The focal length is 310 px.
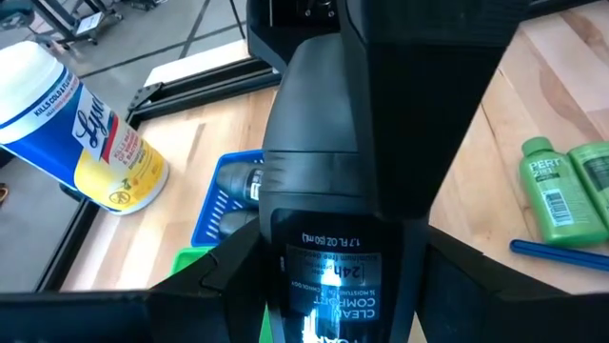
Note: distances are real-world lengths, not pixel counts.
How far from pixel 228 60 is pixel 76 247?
1.397ft

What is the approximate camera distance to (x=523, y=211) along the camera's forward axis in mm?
266

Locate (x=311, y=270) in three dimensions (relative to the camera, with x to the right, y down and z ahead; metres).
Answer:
(0.001, 0.024, 0.078)

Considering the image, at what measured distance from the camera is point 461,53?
50 mm

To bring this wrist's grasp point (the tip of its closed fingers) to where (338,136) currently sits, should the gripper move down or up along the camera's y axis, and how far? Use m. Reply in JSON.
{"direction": "up", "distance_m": 0.028}

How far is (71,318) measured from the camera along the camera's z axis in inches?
1.38

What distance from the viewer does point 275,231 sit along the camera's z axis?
82mm

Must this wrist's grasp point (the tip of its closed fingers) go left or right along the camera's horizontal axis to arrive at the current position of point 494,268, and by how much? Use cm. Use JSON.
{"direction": "right", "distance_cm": 3.2}

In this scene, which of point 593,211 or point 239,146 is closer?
point 593,211

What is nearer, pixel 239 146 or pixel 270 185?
pixel 270 185

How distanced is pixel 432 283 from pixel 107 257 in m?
0.481

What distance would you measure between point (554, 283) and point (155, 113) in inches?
24.76

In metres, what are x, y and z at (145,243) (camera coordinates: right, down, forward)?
(-0.226, 0.096, 0.427)

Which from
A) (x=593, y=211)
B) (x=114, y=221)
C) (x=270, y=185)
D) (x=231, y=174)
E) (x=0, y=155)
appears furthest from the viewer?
(x=0, y=155)

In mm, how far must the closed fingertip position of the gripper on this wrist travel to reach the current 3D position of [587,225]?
230

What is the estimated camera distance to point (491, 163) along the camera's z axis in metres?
0.302

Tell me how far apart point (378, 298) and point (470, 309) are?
0.022 meters

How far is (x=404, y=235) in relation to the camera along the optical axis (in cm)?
7.7

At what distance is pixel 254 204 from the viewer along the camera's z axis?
299mm

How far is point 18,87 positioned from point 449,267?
1.401 feet

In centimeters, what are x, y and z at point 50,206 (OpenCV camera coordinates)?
(-155.8, 19.2, 185.3)

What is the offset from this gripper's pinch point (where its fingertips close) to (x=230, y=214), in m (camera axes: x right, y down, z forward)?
(-0.088, 0.022, 0.204)

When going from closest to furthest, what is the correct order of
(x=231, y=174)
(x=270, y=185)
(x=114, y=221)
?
(x=270, y=185)
(x=231, y=174)
(x=114, y=221)

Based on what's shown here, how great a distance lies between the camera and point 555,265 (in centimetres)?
23.7

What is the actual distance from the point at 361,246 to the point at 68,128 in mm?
399

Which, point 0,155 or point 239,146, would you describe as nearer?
point 239,146

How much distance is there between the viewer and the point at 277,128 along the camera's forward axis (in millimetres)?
84
